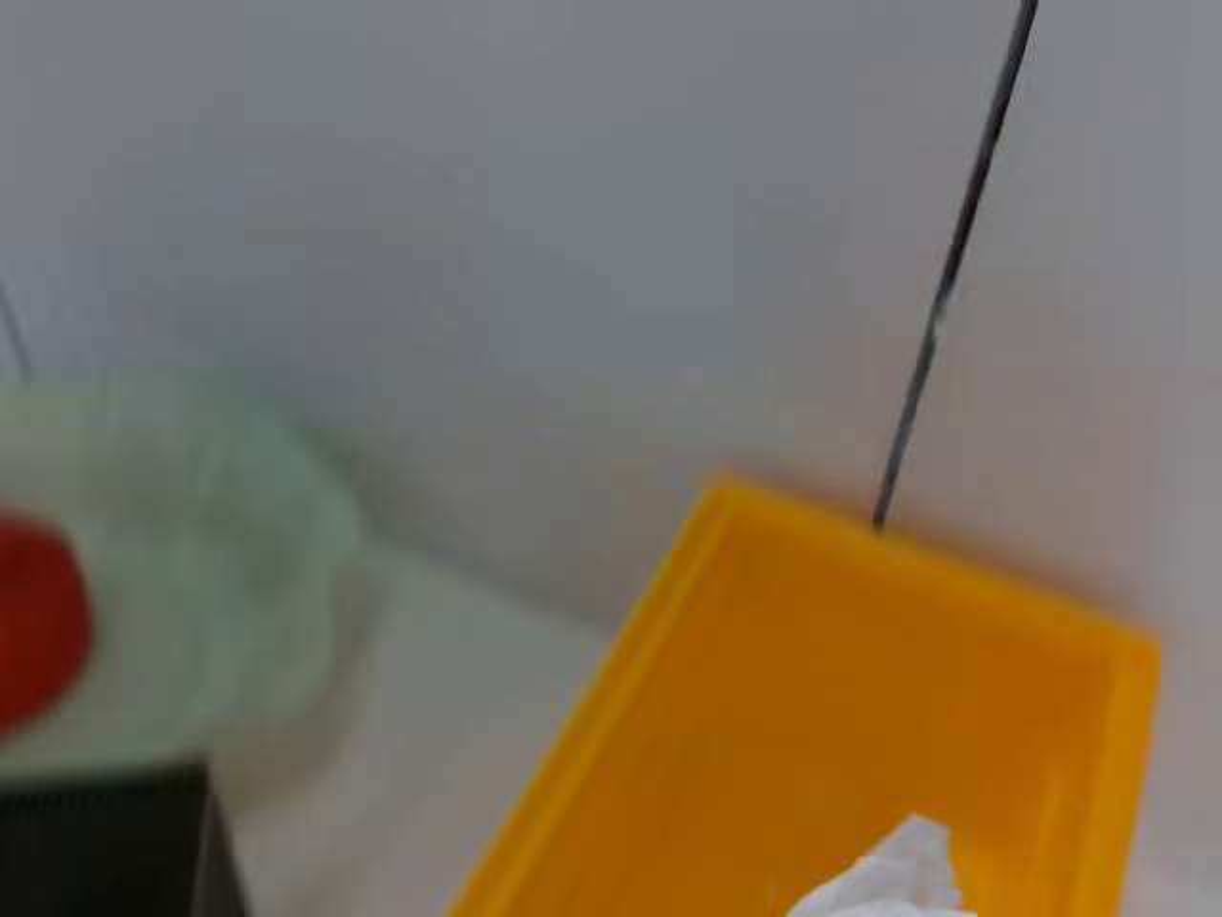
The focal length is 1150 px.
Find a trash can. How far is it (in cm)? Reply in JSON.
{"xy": [802, 726], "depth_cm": 42.4}
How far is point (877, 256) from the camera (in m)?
0.32
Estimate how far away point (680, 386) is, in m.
0.38
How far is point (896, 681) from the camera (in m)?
0.39
